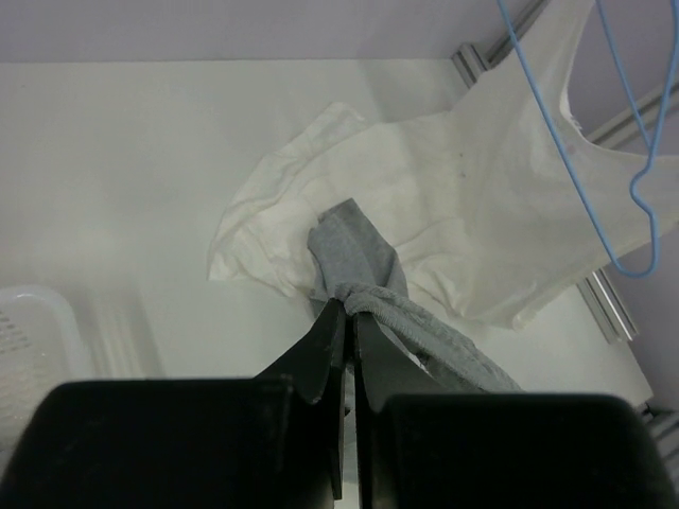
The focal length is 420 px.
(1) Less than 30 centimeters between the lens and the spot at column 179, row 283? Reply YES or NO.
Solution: NO
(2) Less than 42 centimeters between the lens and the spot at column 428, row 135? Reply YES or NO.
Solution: NO
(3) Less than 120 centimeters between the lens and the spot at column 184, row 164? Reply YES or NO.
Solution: YES
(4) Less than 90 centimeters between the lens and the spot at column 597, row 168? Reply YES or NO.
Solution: YES
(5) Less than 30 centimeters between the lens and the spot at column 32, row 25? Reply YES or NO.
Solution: NO
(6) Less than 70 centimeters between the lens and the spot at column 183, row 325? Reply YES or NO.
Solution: YES
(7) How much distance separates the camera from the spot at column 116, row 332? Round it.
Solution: About 45 centimeters from the camera.
